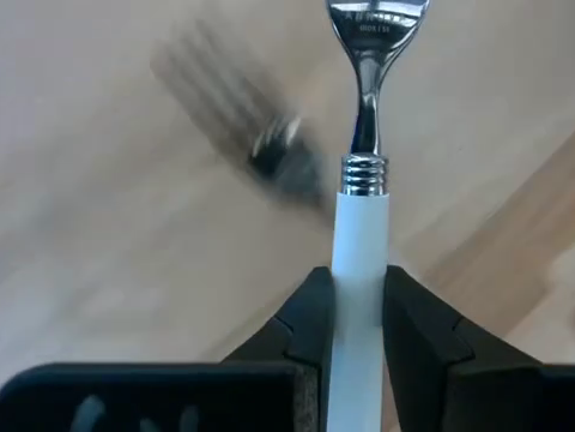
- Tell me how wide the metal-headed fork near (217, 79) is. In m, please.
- Just about 0.025 m.
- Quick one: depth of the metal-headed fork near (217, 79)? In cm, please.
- Approximately 11.1 cm.
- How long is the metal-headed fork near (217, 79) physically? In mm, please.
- That's around 64 mm.
